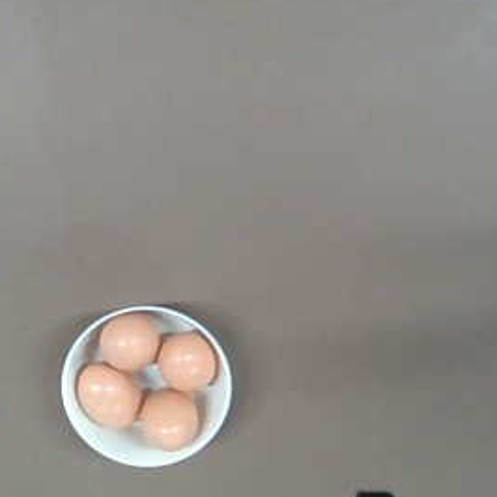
[request] Laying a cloth over one half of the frame, left or right, which half leaves the bowl at 127,447 covered? Answer in JSON.
[reply] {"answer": "left"}
[request] Where would the bowl at 127,447 land, bottom or top, once the image is given a quarter-turn counterclockwise? Answer in JSON.
[reply] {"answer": "bottom"}
